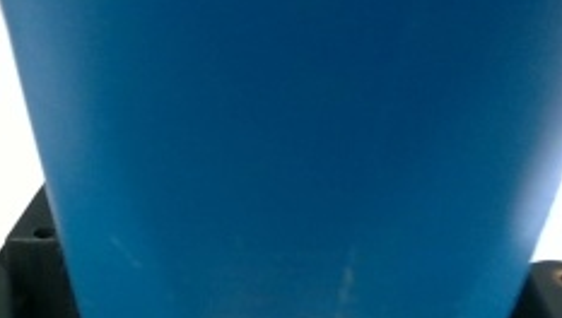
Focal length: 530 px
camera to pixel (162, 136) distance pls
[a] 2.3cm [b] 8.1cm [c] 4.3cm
[c] 4.3cm
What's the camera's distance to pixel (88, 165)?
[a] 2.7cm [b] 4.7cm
[b] 4.7cm
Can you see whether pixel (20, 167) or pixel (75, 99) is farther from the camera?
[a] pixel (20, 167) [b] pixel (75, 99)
[a] pixel (20, 167)
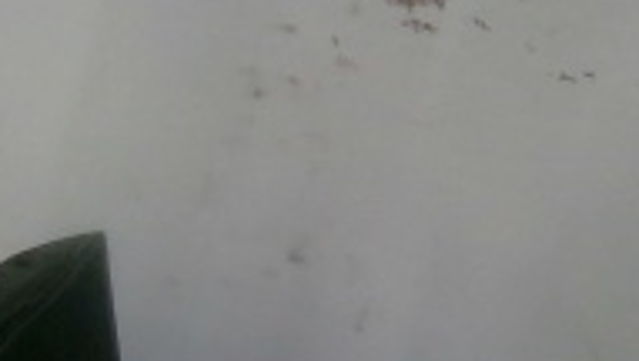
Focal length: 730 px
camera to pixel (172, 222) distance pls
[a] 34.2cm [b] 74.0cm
[a] 34.2cm
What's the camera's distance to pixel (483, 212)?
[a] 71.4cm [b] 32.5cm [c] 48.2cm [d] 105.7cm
[b] 32.5cm
